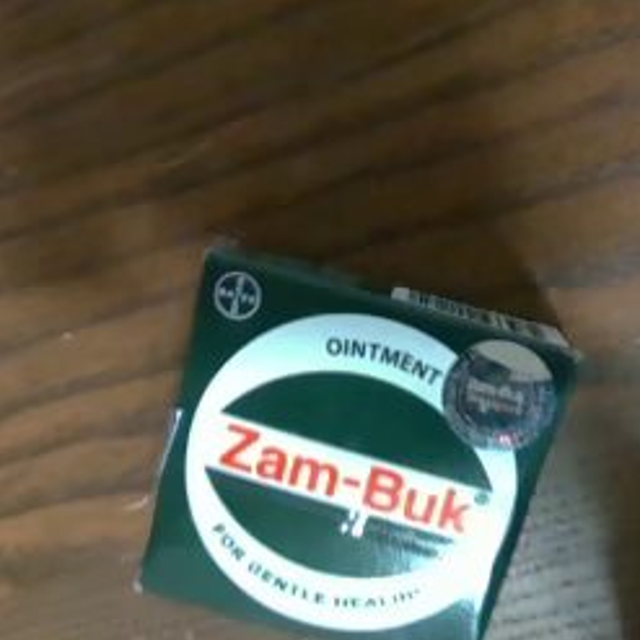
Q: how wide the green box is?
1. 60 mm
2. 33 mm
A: 1
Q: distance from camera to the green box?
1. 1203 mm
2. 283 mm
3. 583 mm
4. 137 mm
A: 4
